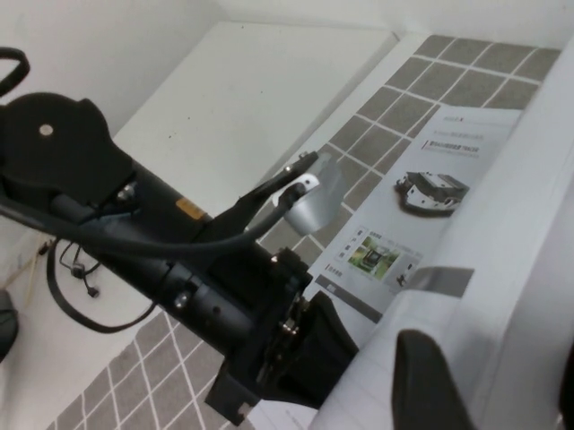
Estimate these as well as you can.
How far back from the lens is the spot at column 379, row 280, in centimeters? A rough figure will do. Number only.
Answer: 37
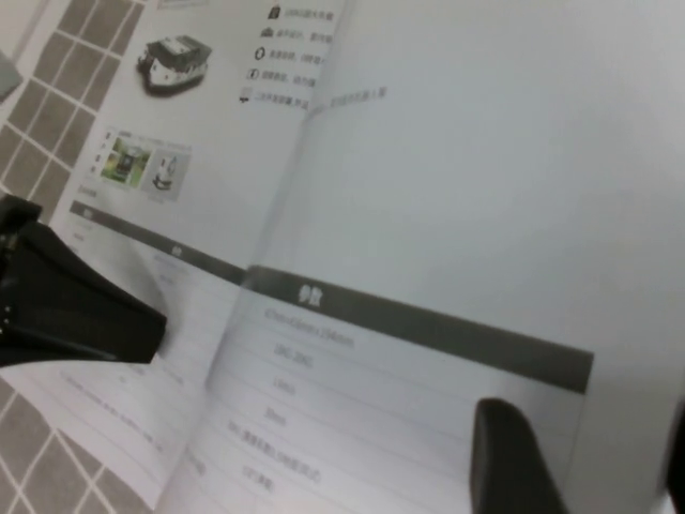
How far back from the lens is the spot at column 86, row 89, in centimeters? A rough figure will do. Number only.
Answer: 42
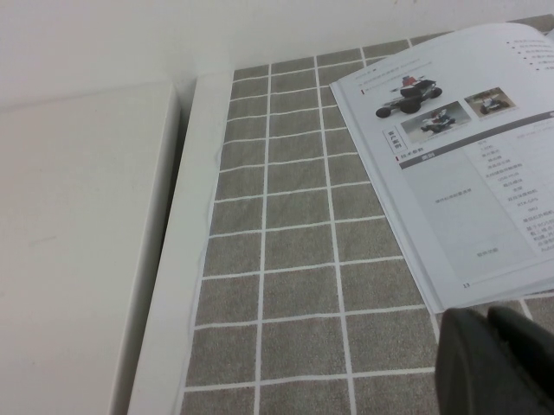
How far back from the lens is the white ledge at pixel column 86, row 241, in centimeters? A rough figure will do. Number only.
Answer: 41
